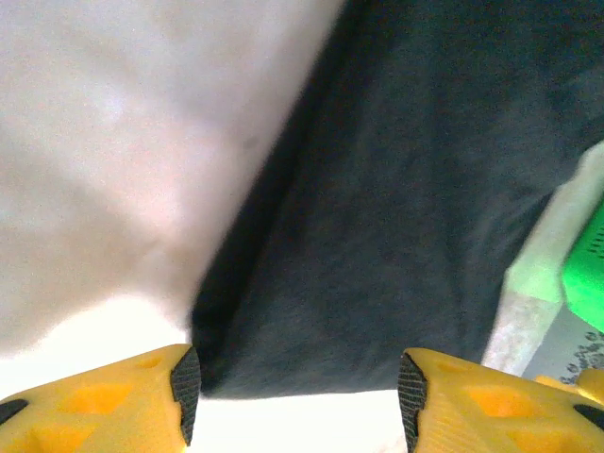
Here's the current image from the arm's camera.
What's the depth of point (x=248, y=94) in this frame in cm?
10.3
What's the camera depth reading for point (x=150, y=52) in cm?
8.4
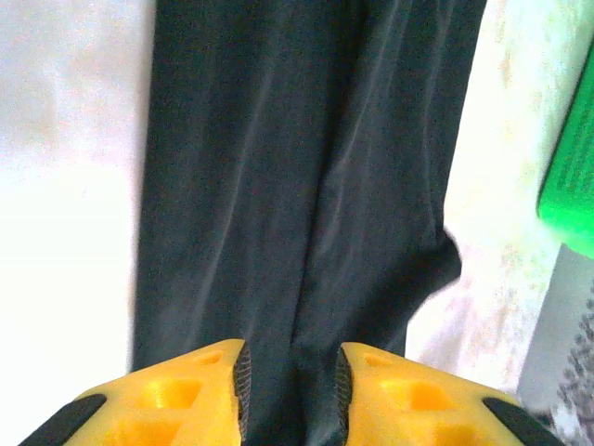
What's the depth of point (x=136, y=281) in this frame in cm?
15.1
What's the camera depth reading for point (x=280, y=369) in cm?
21.0
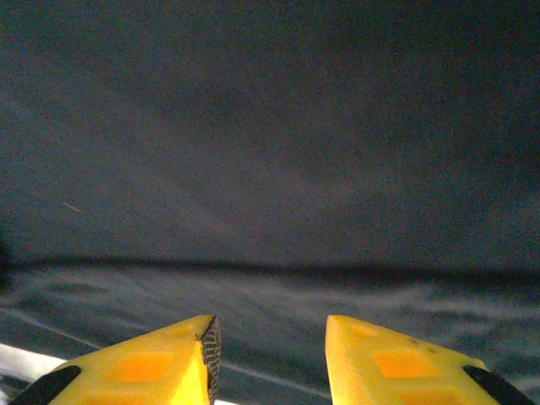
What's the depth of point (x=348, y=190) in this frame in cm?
13.1
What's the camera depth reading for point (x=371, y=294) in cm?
15.3
